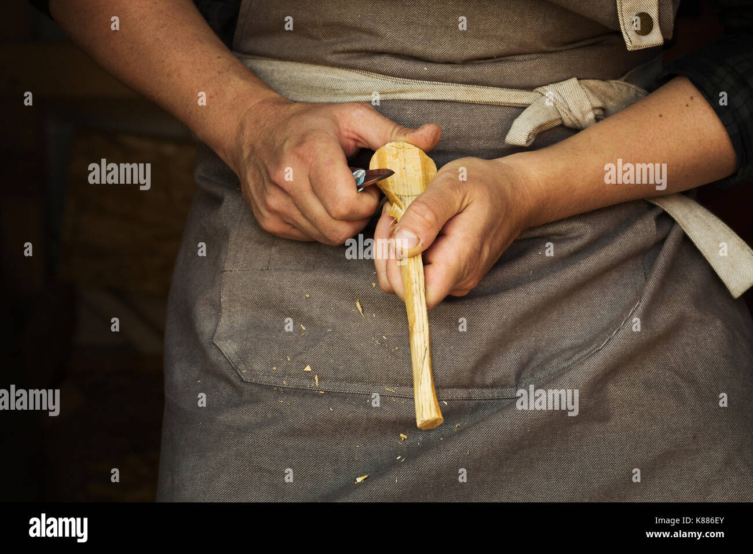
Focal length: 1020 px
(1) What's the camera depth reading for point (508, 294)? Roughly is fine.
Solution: Somewhere near 0.80 metres.
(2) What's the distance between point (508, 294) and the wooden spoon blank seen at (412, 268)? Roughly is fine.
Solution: ~0.12 metres
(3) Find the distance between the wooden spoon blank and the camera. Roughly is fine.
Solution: Depth: 0.71 metres.
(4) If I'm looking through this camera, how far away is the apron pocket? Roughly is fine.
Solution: Somewhere near 0.79 metres.
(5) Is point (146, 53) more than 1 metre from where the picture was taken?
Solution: No
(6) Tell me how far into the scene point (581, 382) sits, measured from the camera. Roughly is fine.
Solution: It's roughly 0.77 metres from the lens.
